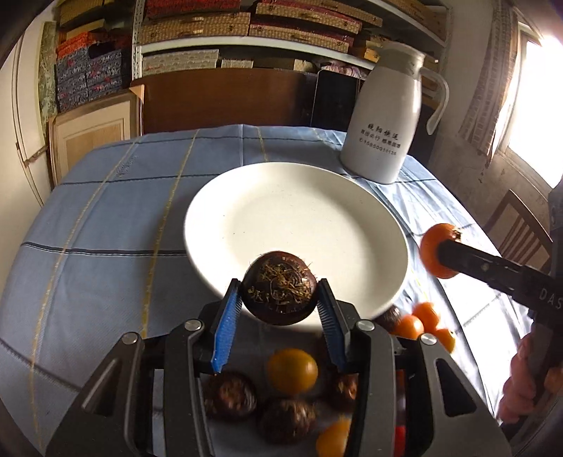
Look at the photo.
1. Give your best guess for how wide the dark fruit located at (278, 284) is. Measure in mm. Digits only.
38
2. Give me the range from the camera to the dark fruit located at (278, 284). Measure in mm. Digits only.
106
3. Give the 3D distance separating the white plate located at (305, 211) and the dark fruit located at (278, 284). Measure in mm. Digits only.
194
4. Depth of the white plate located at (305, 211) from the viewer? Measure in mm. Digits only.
289
